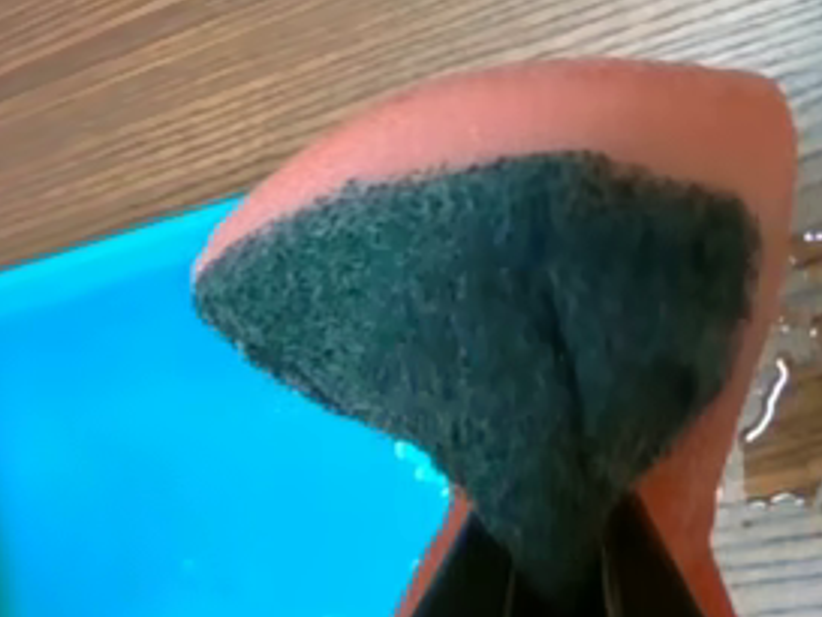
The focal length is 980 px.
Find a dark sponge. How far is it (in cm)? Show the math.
Location: (498, 305)
Opposite edges: (374, 184), (683, 430)
Size in the image = sqrt((683 - 374)**2 + (430 - 184)**2) = 395 px
Actual size ~ 3.5 cm
Depth = focal length * actual size / size in the image = 980 * 3.5 / 395 = 8.7 cm
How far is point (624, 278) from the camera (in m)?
0.09
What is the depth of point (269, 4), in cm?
35.1
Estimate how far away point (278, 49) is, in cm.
35.0
